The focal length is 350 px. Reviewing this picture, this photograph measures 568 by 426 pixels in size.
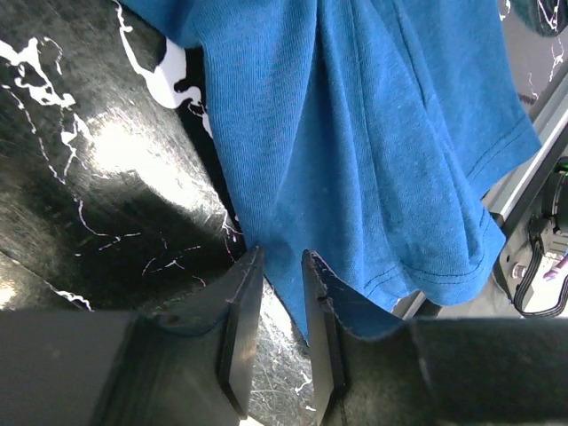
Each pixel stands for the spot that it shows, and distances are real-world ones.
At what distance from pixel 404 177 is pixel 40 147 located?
144 mm

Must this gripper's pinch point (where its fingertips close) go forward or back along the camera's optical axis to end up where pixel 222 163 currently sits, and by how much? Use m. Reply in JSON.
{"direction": "back", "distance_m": 0.020}

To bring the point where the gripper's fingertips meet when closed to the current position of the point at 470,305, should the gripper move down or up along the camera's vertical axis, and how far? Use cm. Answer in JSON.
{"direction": "down", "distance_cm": 5.0}

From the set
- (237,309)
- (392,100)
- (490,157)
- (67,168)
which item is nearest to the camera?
(237,309)

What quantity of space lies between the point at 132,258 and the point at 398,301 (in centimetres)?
16.7

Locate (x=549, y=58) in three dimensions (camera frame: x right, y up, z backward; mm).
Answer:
(210, 126, -272)

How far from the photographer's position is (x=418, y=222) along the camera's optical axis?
170mm

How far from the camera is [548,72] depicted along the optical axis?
275 mm

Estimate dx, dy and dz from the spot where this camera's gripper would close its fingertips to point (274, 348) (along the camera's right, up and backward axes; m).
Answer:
(-0.003, -0.045, -0.019)

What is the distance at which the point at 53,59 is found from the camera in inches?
3.99

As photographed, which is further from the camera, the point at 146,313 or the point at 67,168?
the point at 146,313

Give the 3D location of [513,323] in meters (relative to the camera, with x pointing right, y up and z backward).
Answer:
(0.023, -0.011, -0.034)

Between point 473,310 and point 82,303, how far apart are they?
0.883 ft

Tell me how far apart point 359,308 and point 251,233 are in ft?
0.225

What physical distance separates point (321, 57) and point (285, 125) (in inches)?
1.35

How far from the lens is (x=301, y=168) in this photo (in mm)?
150

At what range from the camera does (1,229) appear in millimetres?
102

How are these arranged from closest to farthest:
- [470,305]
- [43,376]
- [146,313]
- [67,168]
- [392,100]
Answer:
[43,376], [67,168], [146,313], [392,100], [470,305]

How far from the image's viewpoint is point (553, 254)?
30.6cm

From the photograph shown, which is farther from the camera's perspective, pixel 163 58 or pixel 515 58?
pixel 515 58

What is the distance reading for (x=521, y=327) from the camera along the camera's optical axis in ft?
0.111

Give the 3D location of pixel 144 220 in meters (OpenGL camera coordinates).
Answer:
(-0.051, -0.002, -0.124)

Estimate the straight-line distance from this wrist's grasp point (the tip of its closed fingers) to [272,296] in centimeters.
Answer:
2.3

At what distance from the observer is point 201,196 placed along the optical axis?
5.29 inches

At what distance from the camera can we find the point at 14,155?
100 mm

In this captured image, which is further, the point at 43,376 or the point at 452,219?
the point at 452,219

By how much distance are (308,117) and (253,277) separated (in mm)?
70
